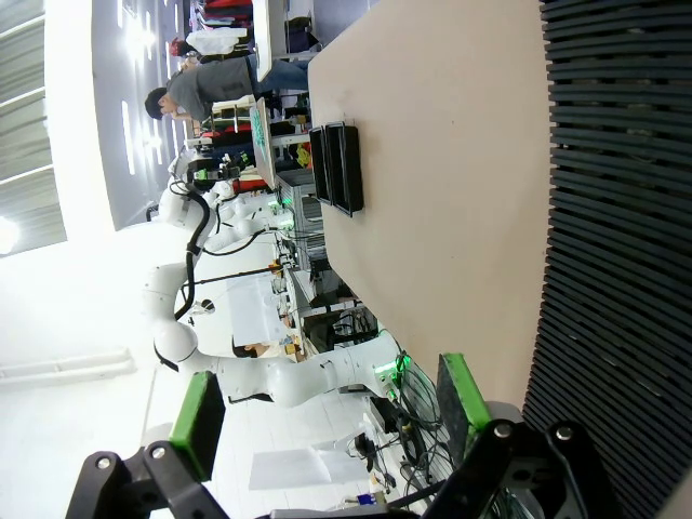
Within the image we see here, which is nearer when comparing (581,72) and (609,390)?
(581,72)

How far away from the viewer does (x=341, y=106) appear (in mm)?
781

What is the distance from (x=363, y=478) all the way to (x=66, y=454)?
3.307m

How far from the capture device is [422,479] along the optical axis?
3.448ft

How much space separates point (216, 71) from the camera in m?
2.259

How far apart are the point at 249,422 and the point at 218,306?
3.415ft

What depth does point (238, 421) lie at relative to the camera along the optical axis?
3.154 m

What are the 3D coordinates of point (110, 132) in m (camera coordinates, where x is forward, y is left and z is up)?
(3.681, 2.690, 1.535)

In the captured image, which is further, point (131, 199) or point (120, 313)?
point (131, 199)

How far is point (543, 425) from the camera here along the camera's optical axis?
0.314 meters

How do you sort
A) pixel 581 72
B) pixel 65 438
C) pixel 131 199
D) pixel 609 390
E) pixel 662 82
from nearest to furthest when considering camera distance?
pixel 662 82, pixel 581 72, pixel 609 390, pixel 65 438, pixel 131 199

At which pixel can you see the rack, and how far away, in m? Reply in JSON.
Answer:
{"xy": [615, 216], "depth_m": 0.214}

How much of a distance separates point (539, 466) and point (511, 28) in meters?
0.340

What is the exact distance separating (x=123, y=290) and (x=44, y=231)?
115.9 cm

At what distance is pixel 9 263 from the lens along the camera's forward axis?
3199 millimetres

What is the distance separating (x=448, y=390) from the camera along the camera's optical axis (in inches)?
4.94

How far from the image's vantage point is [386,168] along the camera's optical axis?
0.621m

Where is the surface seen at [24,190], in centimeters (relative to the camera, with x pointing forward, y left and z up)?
(313.6, 350.9, 83.6)
